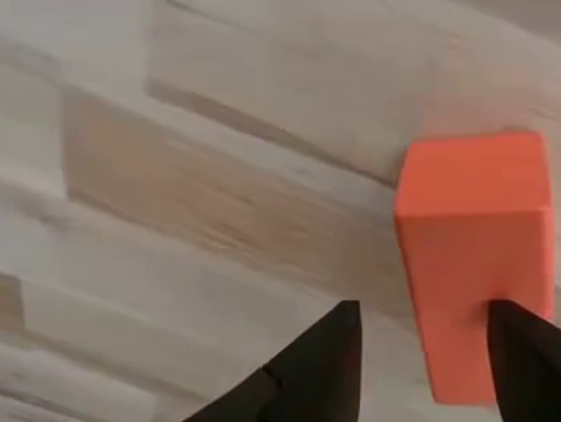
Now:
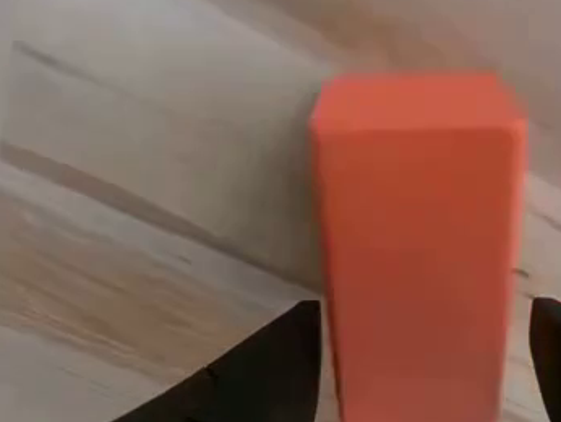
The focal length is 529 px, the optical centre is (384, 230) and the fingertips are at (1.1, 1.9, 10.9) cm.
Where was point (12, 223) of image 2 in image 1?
[162, 149]
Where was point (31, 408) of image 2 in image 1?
[190, 303]
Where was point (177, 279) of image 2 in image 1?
[294, 190]
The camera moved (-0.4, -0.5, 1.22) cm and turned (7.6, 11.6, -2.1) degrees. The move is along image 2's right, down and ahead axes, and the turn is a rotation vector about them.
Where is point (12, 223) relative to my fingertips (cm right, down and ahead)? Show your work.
In image 1: (162, 149)
Lens distortion: small
Without the rotation = (162, 149) rotated by (-7.6, -11.6, 2.1) degrees = (29, 204)
Disparity in y = 204 − 223 = -19 px
Pixels from centre = 204 − 230 = -26 px
Depth = (focal length × move down − pixels from centre × move ahead) / disparity = (529 × (-0.5) − (-26) × 1.22) / (-19) = (-264.5 − (-31.72)) / (-19) = -232.78 / (-19) = 12.3 cm
Right of the camera = (x − centre x) × depth / focal length = (12 − 384) × 12.3 / 529 = -8.6 cm
Down from the camera = (y − centre y) × depth / focal length = (223 − 230) × 12.3 / 529 = -0.2 cm
Offset = (right, down, depth) − fingertips = (-8.6, -0.2, 12.3) − (1.1, 1.9, 10.9) = (-9.7, -2.1, 1.4) cm
Is that point where the fingertips would close? no
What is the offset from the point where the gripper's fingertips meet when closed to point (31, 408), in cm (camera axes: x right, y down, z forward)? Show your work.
In image 1: (190, 303)
Lens distortion: small
Without the rotation = (190, 303) rotated by (-7.6, -11.6, 2.1) degrees = (44, 378)
Disparity in y = 378 − 408 = -30 px
Pixels from centre = 378 − 230 = 148 px
Depth = (focal length × move down − pixels from centre × move ahead) / disparity = (529 × (-0.5) − 148 × 1.22) / (-30) = (-264.5 − 180.56) / (-30) = -445.06 / (-30) = 14.8 cm
Right of the camera = (x − centre x) × depth / focal length = (31 − 384) × 14.8 / 529 = -9.9 cm
Down from the camera = (y − centre y) × depth / focal length = (408 − 230) × 14.8 / 529 = 5.0 cm
Offset = (right, down, depth) − fingertips = (-9.9, 5.0, 14.8) − (1.1, 1.9, 10.9) = (-11.0, 3.1, 3.9) cm
Is that point where the fingertips would close? no
